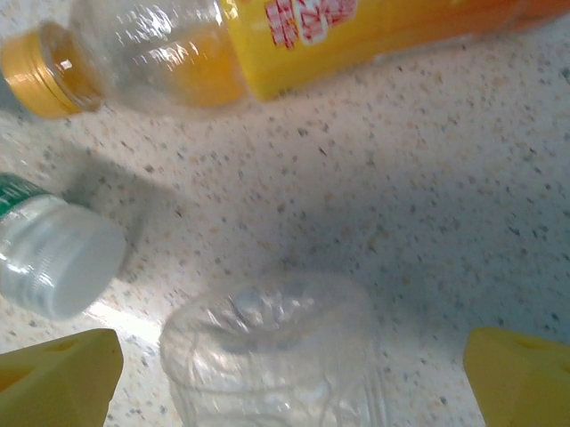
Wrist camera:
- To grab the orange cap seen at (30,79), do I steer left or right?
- That's left.
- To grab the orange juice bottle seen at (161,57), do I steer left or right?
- That's left.
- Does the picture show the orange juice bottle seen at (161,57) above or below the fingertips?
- In the picture, the orange juice bottle seen at (161,57) is above the fingertips.
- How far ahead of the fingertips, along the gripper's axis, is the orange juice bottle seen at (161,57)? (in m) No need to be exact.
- The orange juice bottle seen at (161,57): 0.05m.
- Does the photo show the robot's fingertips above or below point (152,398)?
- The robot's fingertips appear above point (152,398) in the photo.
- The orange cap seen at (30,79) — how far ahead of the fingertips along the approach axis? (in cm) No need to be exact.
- The orange cap seen at (30,79): 5cm.
